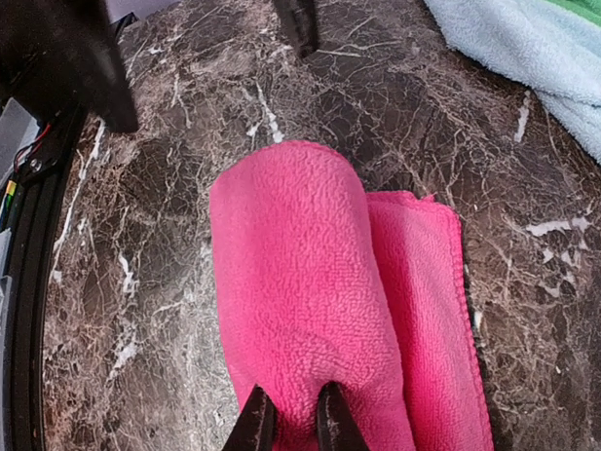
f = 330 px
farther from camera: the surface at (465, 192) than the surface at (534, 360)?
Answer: Yes.
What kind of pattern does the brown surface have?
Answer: marble-like with pale veins
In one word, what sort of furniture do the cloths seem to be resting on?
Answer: table
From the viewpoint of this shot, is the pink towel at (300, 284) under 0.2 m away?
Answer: Yes.
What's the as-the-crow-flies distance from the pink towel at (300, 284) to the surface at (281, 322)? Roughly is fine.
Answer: Approximately 0.01 m.
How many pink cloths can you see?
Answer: just one
